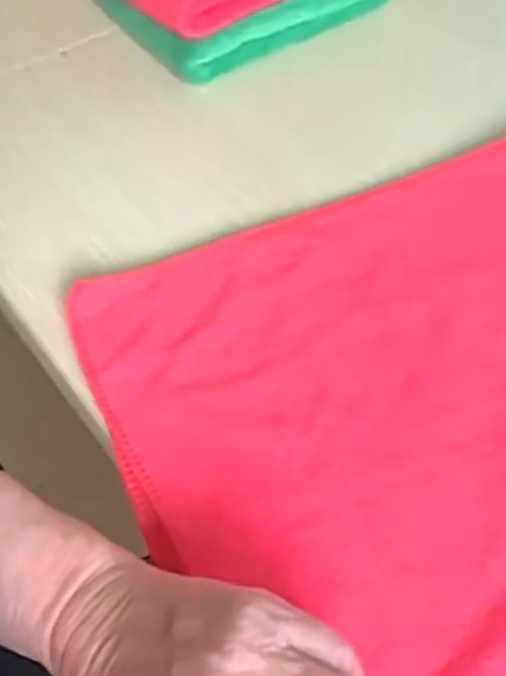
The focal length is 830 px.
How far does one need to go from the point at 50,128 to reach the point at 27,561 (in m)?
0.328

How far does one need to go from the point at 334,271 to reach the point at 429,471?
12.5cm

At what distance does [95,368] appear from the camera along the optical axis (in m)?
0.407

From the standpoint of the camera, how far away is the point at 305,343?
416mm

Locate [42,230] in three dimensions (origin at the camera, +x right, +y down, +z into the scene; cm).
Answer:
(-12.0, -6.1, 47.5)

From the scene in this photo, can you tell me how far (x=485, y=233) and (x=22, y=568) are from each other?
0.301 meters

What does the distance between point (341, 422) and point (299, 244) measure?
115 millimetres

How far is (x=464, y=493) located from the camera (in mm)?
366

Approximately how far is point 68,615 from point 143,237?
238mm

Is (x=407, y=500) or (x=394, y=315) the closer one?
(x=407, y=500)

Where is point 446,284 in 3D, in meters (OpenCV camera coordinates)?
(0.098, -0.026, 0.447)

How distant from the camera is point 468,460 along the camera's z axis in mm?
378

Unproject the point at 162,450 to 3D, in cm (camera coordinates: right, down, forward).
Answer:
(-4.1, 5.1, 37.5)

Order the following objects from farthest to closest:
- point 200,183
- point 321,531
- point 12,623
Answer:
point 200,183, point 321,531, point 12,623

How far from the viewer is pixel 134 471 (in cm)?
37.1

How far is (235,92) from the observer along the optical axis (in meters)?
0.570

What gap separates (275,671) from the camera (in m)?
0.257

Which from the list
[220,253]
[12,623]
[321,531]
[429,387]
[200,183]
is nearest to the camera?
[12,623]

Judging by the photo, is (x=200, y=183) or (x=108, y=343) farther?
(x=200, y=183)

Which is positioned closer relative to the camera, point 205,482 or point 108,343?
point 205,482

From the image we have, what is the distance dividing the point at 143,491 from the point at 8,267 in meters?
0.159

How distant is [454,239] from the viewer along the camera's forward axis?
1.526 feet

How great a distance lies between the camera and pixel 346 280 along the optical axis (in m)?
0.445
